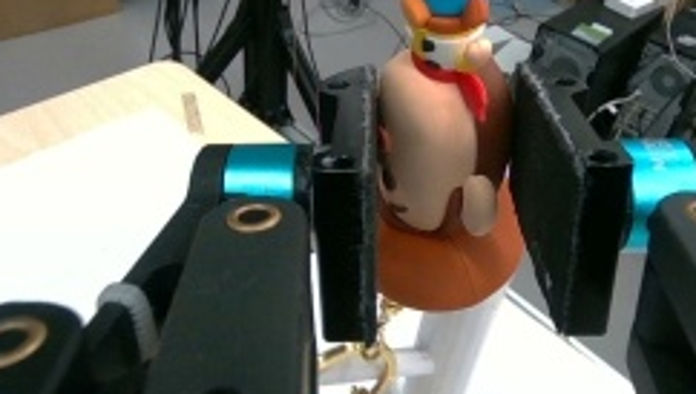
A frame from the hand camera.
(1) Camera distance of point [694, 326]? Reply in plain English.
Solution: Around 6.4 centimeters.
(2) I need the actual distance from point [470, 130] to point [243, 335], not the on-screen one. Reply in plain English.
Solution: About 6.5 centimeters.
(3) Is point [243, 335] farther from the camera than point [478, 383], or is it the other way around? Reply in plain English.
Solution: I think point [478, 383].
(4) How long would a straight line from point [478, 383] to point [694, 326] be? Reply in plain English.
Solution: 34.3 centimeters
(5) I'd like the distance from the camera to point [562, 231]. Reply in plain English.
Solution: Its depth is about 9.0 centimeters.
